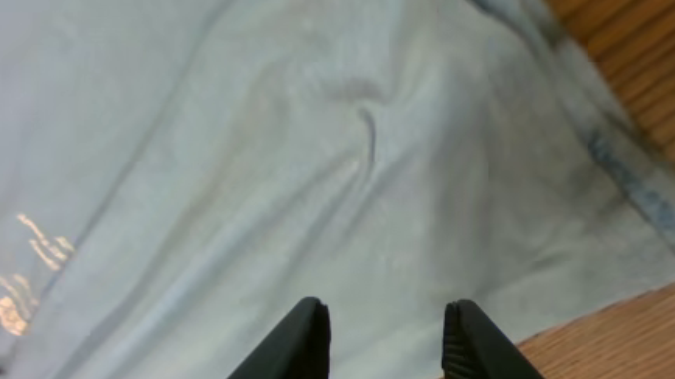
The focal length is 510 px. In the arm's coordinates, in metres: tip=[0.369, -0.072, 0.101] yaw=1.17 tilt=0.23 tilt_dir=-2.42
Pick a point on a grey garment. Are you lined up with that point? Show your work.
Grey garment: at (230, 121)
Where the gripper would land: (443, 143)
Error right in the picture: about -0.090 m
Error up in the picture: about 0.002 m
Picture right, in the arm's axes = (cos(yaw), sin(yaw)) = (cos(1.17), sin(1.17)) = (0.390, 0.921)
Picture up, in the arm's axes = (-sin(yaw), cos(yaw)) = (-0.921, 0.390)
Move = error right * picture right + error up * picture up = -0.090 * (0.390, 0.921) + 0.002 * (-0.921, 0.390) = (-0.037, -0.082) m
Goal = tip + move = (0.369, -0.072) + (-0.037, -0.082) = (0.332, -0.154) m
Length of the move = sqrt((-0.037)^2 + (-0.082)^2) = 0.090 m
Lined up (within 0.02 m)? 0.090 >= 0.02, so no
